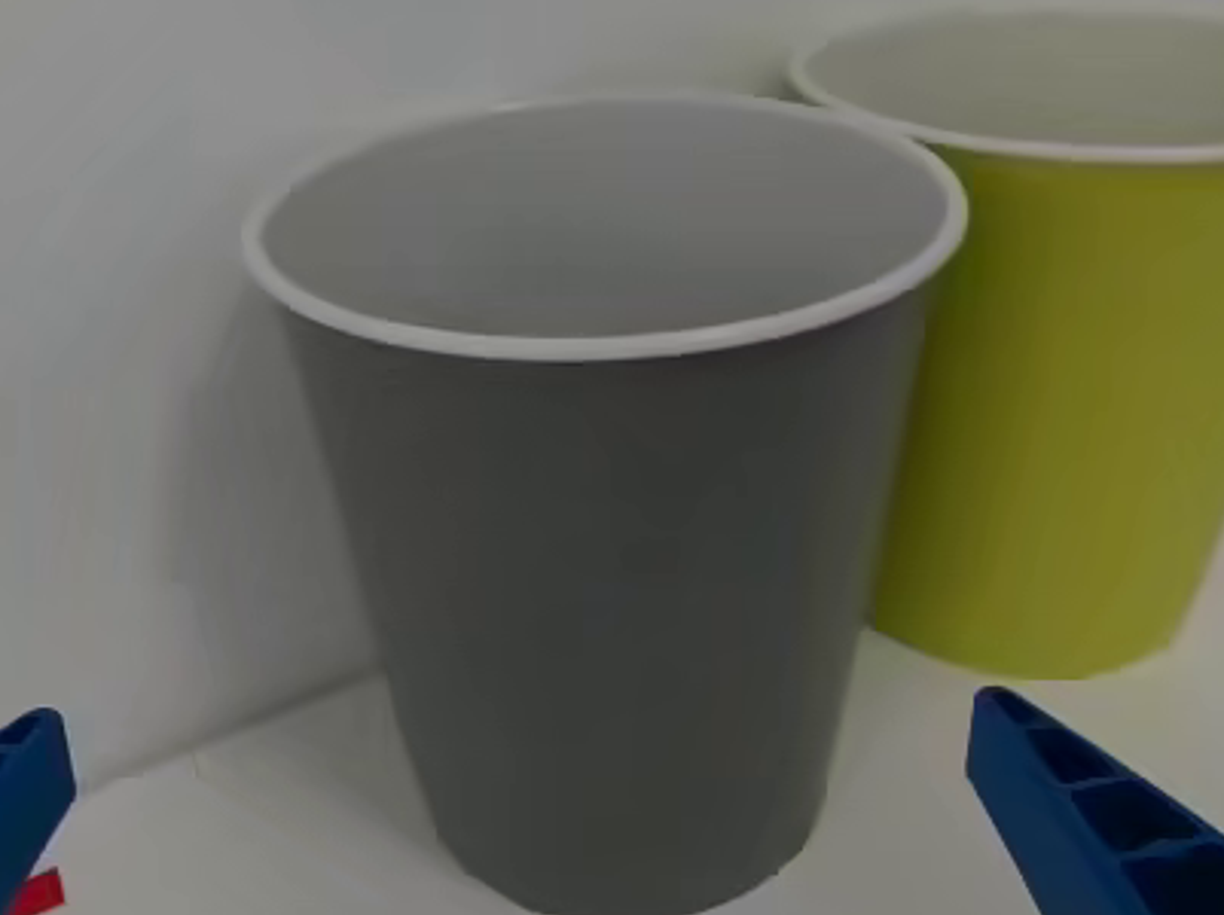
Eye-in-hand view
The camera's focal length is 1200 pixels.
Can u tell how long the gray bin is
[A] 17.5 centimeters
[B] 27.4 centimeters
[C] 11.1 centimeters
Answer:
[B] 27.4 centimeters
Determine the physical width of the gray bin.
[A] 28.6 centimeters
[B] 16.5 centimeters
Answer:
[B] 16.5 centimeters
